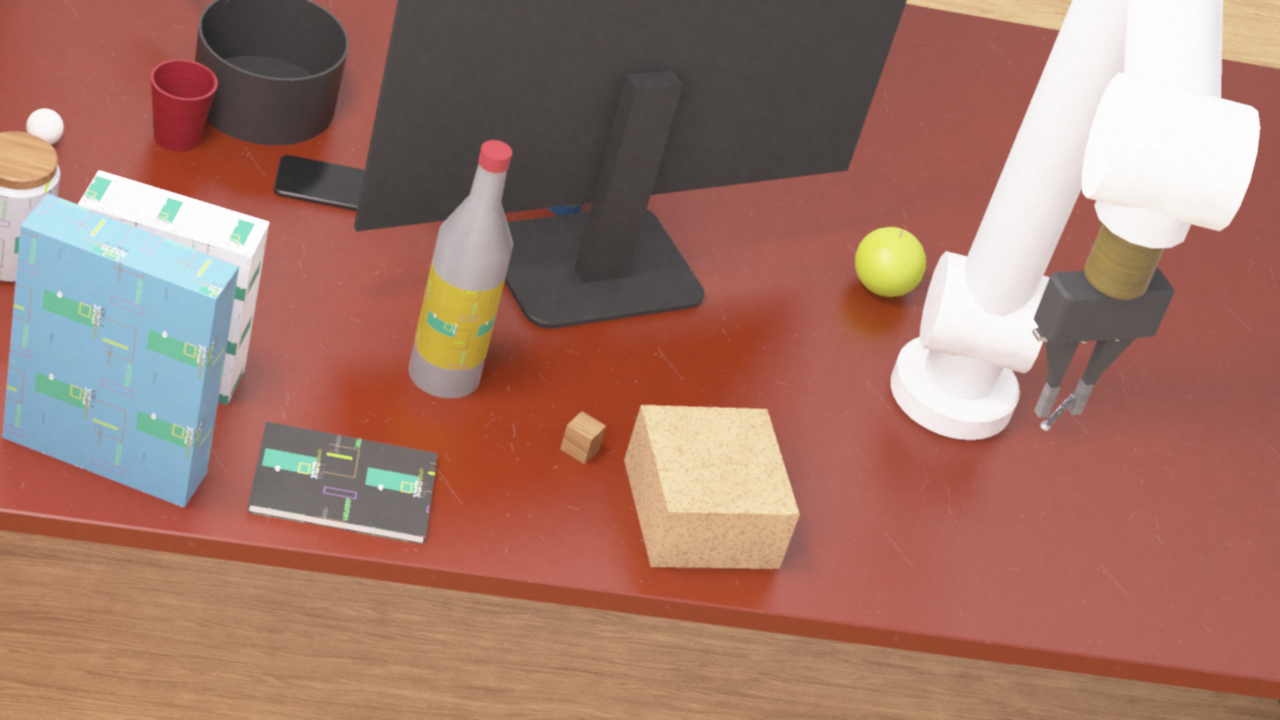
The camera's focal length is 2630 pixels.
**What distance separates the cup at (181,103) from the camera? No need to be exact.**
288cm

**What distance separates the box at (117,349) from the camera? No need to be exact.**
244cm

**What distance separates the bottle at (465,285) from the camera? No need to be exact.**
264cm

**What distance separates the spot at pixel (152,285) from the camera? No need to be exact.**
238cm

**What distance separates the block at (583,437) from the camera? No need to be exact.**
269cm

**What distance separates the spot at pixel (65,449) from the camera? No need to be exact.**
254cm

